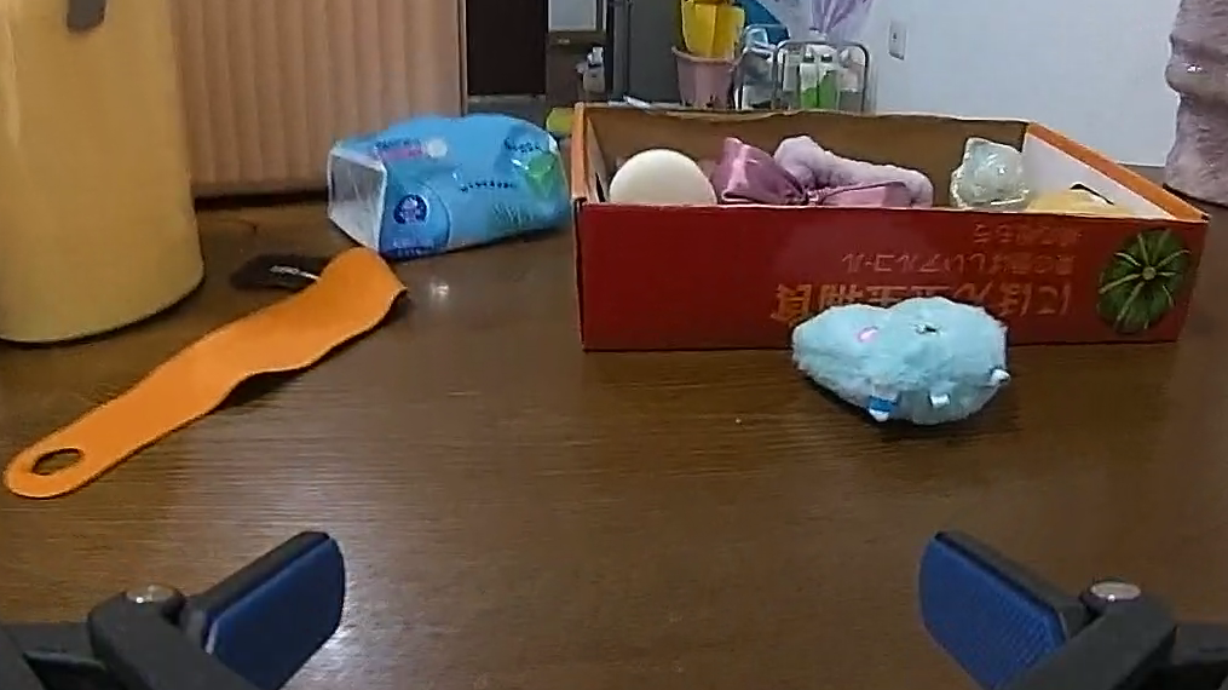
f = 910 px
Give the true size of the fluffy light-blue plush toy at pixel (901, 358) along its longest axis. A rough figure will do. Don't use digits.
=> three inches
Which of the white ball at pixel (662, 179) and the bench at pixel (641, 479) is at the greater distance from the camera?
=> the white ball
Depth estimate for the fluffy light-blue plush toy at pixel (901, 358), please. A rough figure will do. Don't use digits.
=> thirteen inches
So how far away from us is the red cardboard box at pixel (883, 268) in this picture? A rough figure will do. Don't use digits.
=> sixteen inches
